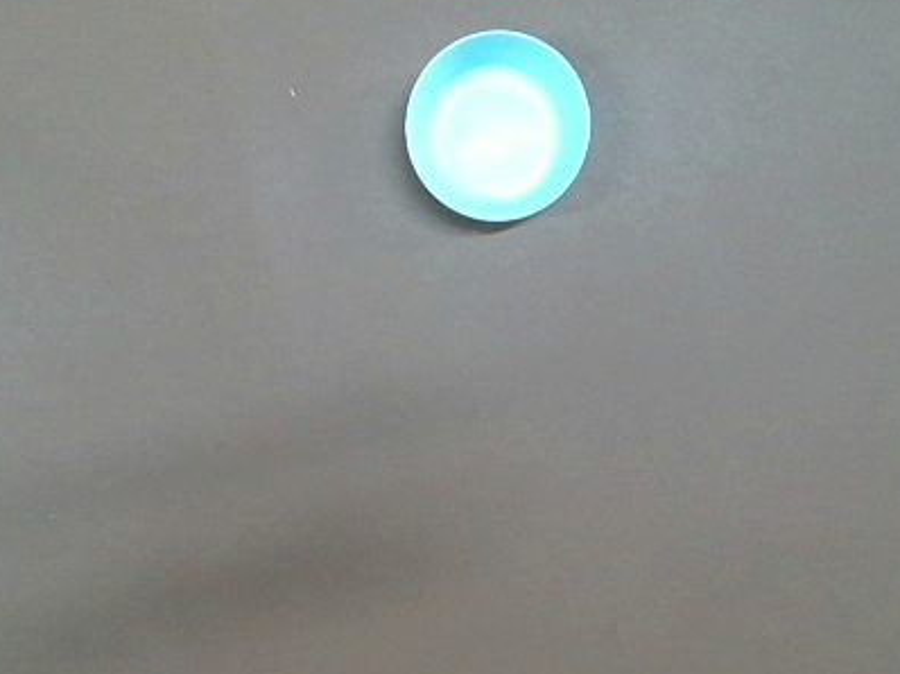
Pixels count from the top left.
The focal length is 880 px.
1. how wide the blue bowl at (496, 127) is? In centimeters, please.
12.1 centimeters
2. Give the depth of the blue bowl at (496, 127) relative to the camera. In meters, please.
0.603 meters
